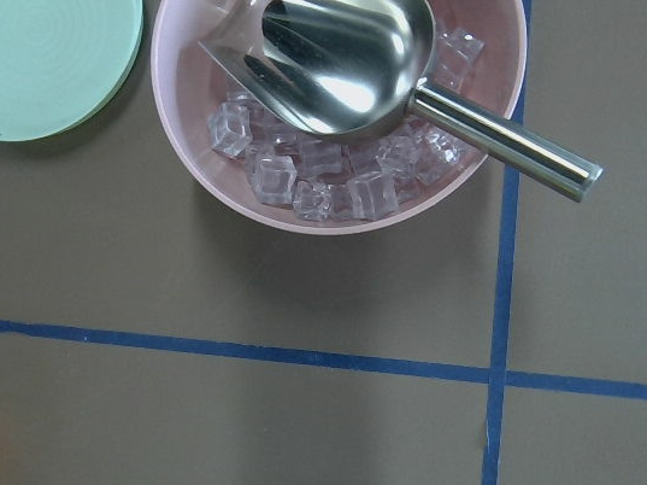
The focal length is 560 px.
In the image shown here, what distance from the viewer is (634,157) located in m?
0.37

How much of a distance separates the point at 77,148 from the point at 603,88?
1.226 ft

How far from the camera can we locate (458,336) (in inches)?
14.59

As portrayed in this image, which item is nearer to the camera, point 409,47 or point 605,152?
point 409,47

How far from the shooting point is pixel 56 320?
0.41 m

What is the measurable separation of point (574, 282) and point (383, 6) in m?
0.21

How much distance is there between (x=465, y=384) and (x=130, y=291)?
24.3 cm

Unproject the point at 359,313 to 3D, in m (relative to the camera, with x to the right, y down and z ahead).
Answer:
(0.025, 0.048, 0.380)

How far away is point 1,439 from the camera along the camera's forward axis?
0.40m

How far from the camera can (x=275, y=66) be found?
33.4 centimetres

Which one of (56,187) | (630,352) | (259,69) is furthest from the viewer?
(56,187)

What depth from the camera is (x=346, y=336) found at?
380 millimetres

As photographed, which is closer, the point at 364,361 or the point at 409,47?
the point at 409,47

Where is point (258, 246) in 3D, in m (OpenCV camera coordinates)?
(-0.046, 0.003, 0.393)

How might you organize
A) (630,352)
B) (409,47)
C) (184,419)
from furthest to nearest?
(184,419) → (630,352) → (409,47)

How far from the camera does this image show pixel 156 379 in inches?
15.49

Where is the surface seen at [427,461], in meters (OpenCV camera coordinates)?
(0.069, 0.145, 0.365)

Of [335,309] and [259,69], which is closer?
[259,69]

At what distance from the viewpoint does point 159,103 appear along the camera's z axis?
0.31m

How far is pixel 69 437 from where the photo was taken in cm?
39.8

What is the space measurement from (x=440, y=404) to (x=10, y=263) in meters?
0.33

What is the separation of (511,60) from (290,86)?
121 mm

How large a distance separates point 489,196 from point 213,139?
18.5 centimetres
